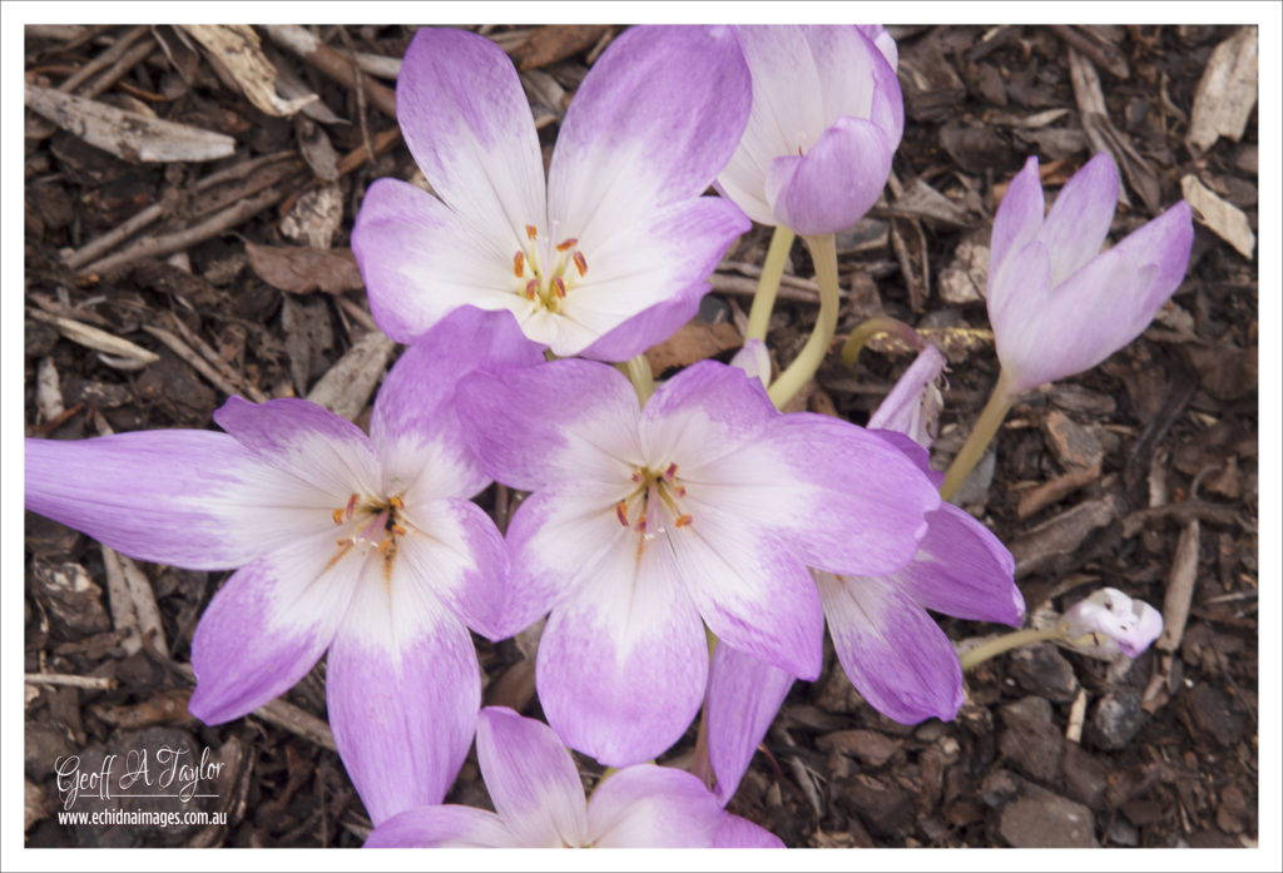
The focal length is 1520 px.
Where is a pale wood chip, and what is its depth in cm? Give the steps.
Position in the image: (128, 128)
Edges: (25, 103), (228, 154)
Span in the image = √((228 − 25)² + (154 − 103)²) = 209 px
Actual span ≈ 5.1 cm
Distance from the camera = focal length × actual span ÷ span in the image = 1520 × 5.1 ÷ 209 = 37.1 cm
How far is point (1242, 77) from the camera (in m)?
0.39
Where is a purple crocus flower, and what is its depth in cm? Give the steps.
Position in the image: (322, 552)
Edges: (30, 441), (476, 664)
Span in the image = √((476 − 30)² + (664 − 441)²) = 499 px
Actual span ≈ 9.5 cm
Distance from the camera = focal length × actual span ÷ span in the image = 1520 × 9.5 ÷ 499 = 28.9 cm
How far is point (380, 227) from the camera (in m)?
0.29
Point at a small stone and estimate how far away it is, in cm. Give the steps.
Position in the image: (1048, 823)
Edges: (1000, 821), (1094, 827)
Span in the image = √((1094 − 1000)² + (827 − 821)²) = 94 px
Actual span ≈ 2.1 cm
Distance from the camera = focal length × actual span ÷ span in the image = 1520 × 2.1 ÷ 94 = 34.0 cm
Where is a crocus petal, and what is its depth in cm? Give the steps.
Position in the image: (164, 496)
Edges: (25, 474), (321, 516)
Span in the image = √((321 − 25)² + (516 − 474)²) = 299 px
Actual span ≈ 5.6 cm
Distance from the camera = focal length × actual span ÷ span in the image = 1520 × 5.6 ÷ 299 = 28.5 cm
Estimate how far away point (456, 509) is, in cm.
28.5
